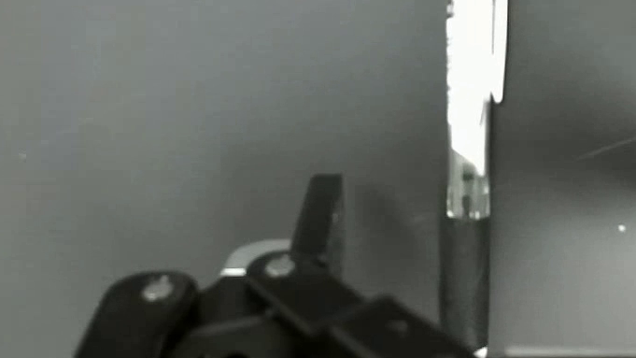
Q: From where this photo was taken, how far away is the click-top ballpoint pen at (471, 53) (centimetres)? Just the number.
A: 16.8
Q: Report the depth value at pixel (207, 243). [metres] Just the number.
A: 0.199
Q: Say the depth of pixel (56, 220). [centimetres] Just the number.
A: 20.7
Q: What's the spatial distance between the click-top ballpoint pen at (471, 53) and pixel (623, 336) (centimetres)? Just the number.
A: 8.7
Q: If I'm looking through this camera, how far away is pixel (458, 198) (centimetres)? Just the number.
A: 17.5
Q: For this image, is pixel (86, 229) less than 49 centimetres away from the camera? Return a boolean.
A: True
